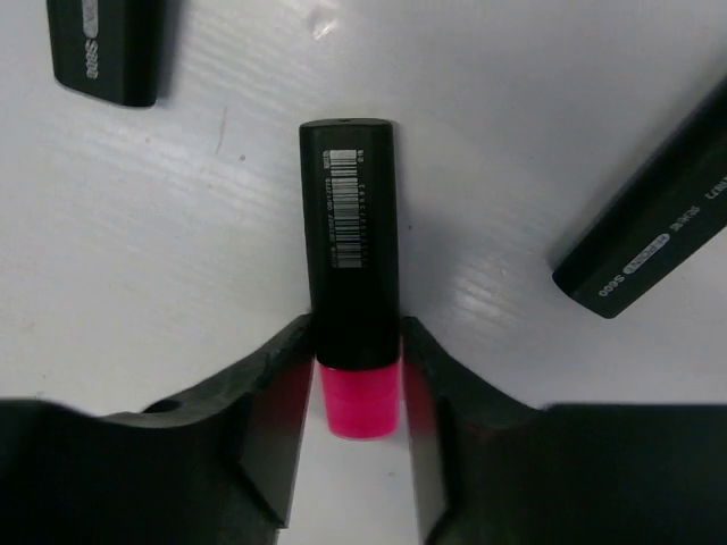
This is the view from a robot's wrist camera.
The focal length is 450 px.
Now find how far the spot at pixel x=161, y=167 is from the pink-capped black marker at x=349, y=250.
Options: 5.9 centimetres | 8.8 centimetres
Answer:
5.9 centimetres
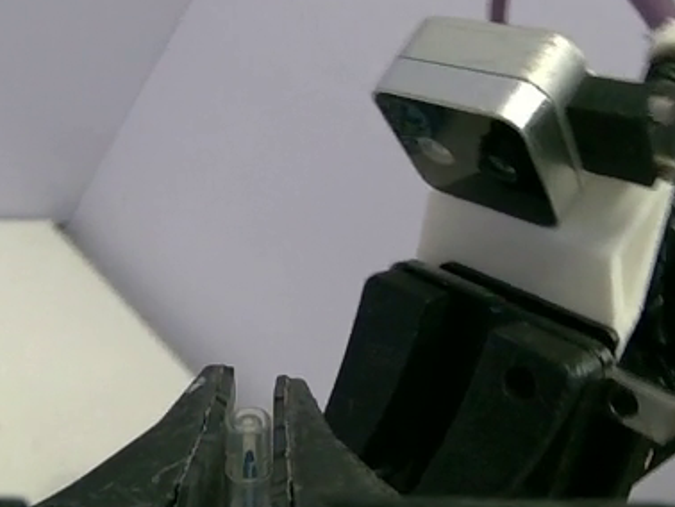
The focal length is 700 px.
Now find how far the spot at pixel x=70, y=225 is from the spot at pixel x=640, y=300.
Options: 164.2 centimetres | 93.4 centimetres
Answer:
93.4 centimetres
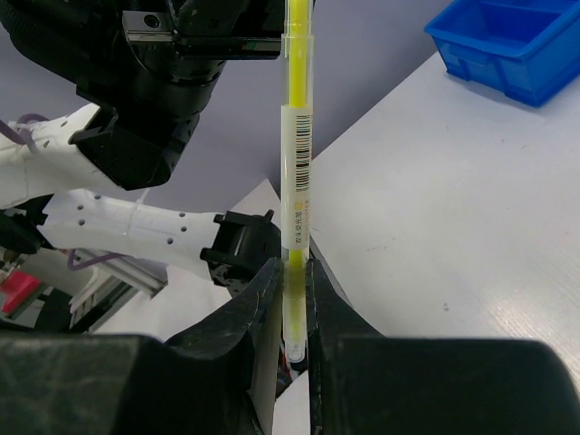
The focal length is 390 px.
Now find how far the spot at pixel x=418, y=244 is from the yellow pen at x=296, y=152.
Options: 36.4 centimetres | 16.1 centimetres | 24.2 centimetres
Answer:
36.4 centimetres
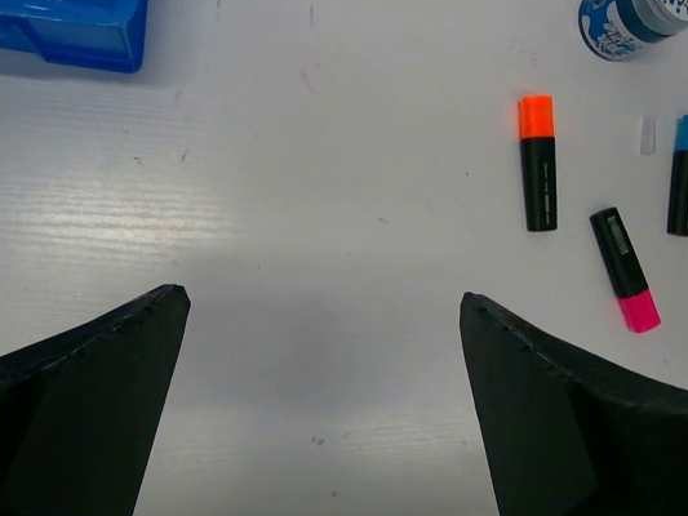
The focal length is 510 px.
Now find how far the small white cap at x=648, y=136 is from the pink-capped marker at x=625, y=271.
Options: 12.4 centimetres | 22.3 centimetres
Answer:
12.4 centimetres
